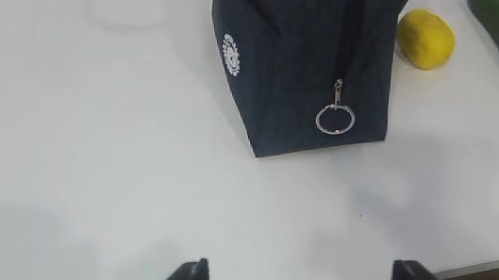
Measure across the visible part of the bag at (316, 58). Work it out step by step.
Physical size ≈ 13.7 cm
Edges: (222, 58), (391, 58)
Size in the image = 391 − 222 = 169 px
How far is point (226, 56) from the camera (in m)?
0.376
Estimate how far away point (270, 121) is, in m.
0.337
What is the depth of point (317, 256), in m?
0.326
